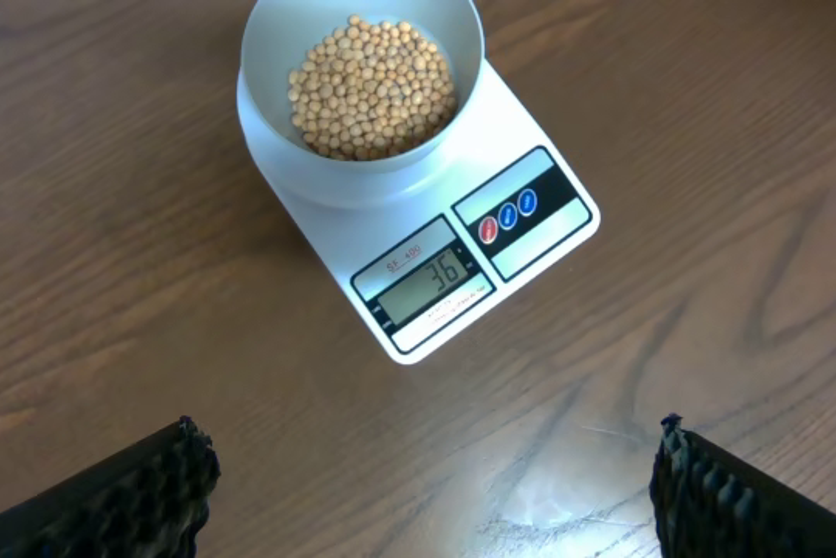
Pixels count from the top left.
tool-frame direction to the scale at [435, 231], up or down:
down
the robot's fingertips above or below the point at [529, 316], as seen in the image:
below
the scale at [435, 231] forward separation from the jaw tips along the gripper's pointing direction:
207 millimeters
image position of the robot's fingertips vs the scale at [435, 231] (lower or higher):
lower
